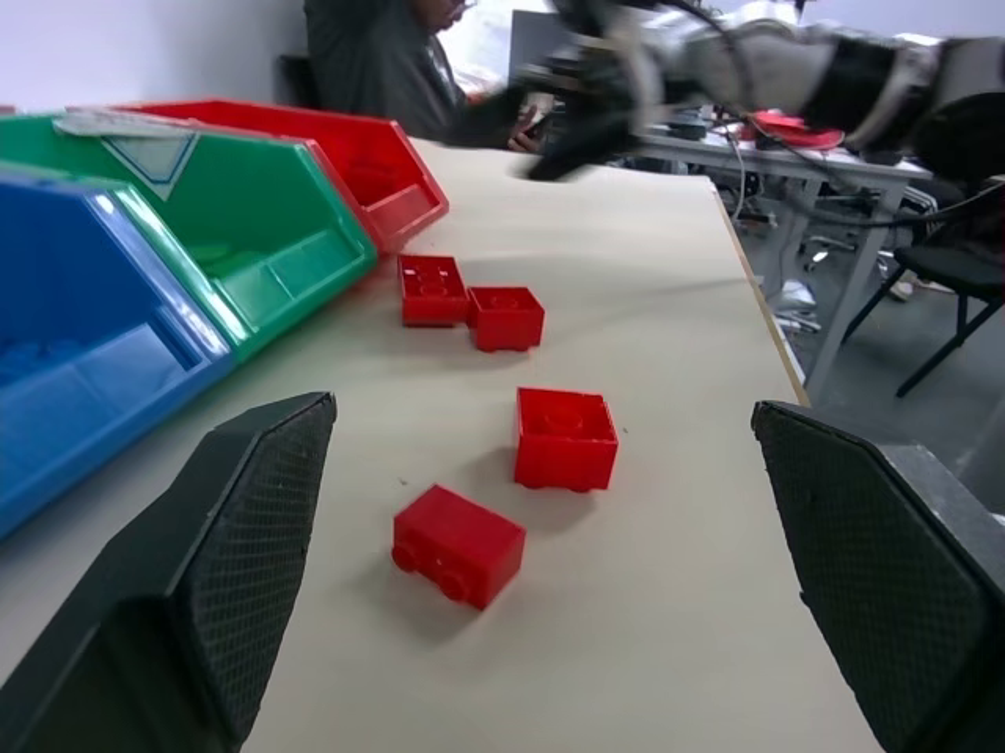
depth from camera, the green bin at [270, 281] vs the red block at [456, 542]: farther
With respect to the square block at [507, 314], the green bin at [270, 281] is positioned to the left in the frame.
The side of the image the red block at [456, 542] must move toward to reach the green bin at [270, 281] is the left.
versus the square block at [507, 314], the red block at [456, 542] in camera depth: closer
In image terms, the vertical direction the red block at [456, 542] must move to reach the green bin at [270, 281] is up.
